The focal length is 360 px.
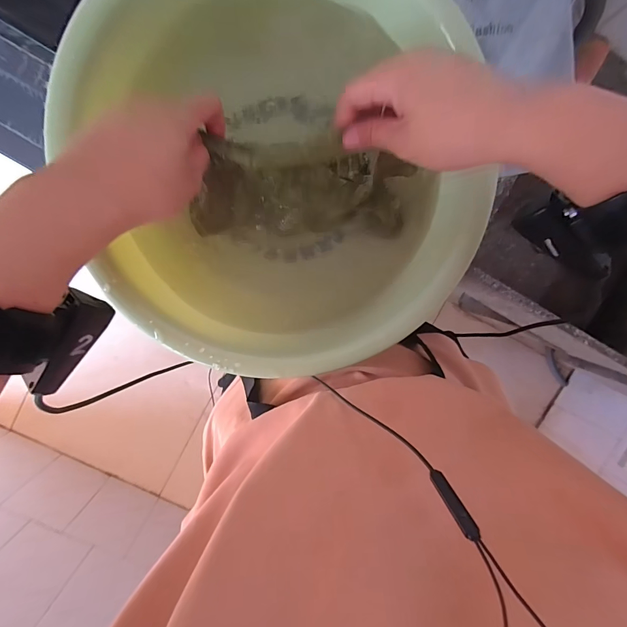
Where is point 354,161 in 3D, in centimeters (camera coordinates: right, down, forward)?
(3.7, -13.7, 32.7)

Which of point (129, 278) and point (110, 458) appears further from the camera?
point (110, 458)

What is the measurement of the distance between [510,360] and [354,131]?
1.429m

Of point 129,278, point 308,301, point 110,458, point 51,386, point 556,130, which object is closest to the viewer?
point 556,130

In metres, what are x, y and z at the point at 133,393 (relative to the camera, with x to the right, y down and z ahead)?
(-0.699, 0.311, 1.408)

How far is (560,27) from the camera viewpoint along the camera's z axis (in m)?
0.372

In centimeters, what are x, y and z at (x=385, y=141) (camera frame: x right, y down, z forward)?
(5.1, -12.2, 25.6)

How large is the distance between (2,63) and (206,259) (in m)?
0.304

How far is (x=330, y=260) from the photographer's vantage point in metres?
0.388

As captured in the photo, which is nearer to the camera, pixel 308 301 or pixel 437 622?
pixel 437 622

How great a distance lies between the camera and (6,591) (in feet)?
2.975

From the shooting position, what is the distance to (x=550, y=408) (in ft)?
4.700

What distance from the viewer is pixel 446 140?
0.227m

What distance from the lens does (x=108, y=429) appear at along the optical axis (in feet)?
4.481

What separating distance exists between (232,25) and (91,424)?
1.431 meters

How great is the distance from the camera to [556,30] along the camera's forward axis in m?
0.372

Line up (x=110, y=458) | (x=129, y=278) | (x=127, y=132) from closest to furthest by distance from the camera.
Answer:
(x=127, y=132) → (x=129, y=278) → (x=110, y=458)

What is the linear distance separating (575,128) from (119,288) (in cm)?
32.3

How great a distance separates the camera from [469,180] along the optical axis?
0.979 feet

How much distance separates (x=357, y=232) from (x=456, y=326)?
1085 mm

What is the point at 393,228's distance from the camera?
37.4 centimetres

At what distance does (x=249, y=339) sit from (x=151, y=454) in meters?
1.356

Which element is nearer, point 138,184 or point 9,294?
point 9,294
